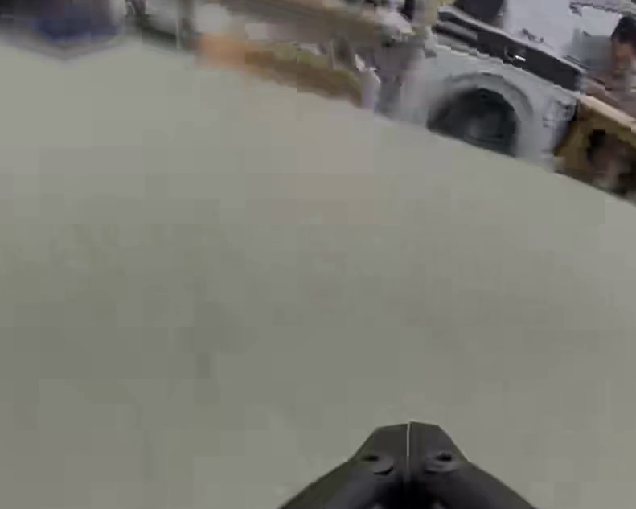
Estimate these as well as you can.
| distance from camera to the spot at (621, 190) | 2.182 m |
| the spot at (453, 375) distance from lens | 0.391 m |
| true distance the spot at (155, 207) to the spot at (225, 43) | 1.619 m |
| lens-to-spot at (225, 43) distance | 1.824 m |
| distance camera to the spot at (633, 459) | 0.346 m |
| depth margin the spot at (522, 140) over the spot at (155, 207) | 1.030 m |
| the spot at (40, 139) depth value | 0.498 m |
